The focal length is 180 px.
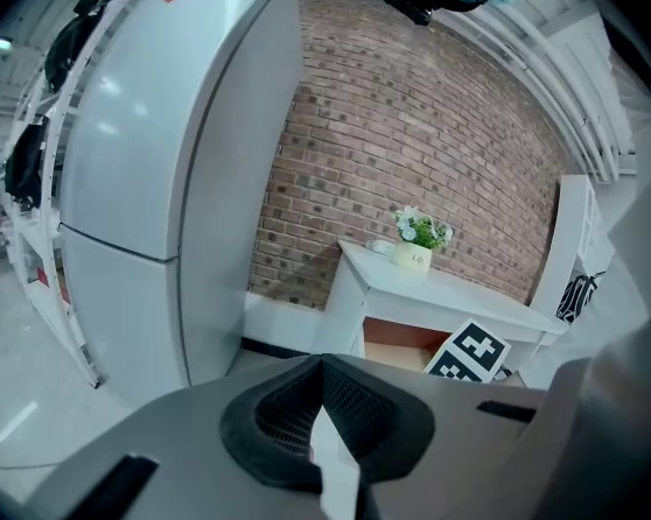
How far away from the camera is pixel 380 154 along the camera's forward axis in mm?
768

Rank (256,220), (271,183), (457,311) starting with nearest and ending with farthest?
(457,311)
(256,220)
(271,183)

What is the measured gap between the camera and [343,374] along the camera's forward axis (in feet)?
0.259

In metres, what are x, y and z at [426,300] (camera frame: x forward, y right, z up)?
(0.285, 0.179, -0.069)

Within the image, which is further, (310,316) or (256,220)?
(310,316)

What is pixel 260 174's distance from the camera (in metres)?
0.600

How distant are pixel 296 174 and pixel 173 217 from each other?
25.10 inches

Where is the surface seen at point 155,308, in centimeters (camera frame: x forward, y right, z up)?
(25.1, -33.2, -9.0)

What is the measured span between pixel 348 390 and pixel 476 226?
4.000 feet

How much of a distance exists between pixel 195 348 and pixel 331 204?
0.769 metres

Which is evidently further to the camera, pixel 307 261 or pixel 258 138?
pixel 307 261

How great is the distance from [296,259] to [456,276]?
907 mm

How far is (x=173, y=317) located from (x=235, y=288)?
36.5 cm

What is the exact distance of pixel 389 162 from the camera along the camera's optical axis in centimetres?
77.9

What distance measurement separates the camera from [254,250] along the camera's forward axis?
2.734 ft

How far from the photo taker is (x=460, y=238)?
0.881m

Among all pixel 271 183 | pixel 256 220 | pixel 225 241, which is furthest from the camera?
pixel 271 183

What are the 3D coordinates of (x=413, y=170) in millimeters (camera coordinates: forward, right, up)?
(792, 441, 449)

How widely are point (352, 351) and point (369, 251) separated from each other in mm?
452

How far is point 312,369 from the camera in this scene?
0.087 metres

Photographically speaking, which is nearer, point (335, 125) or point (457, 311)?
point (457, 311)

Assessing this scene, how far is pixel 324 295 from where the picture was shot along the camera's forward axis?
91.3 centimetres

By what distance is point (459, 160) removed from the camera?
780mm
